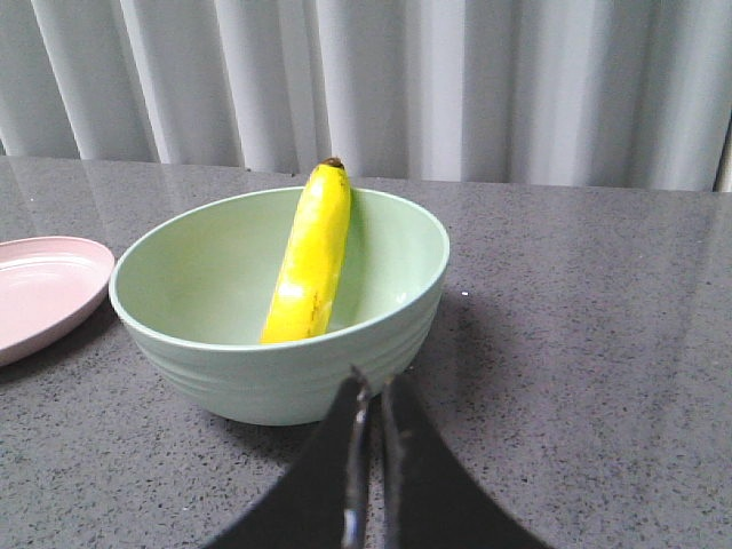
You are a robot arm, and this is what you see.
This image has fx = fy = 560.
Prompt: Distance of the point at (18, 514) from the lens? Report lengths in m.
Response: 0.292 m.

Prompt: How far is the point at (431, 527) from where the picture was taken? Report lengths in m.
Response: 0.066 m.

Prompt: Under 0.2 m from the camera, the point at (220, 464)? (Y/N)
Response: N.

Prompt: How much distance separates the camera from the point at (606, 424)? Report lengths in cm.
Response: 32.4 cm.

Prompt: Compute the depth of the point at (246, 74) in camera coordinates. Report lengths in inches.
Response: 27.5 in.

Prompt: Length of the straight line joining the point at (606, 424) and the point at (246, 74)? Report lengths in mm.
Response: 576 mm.

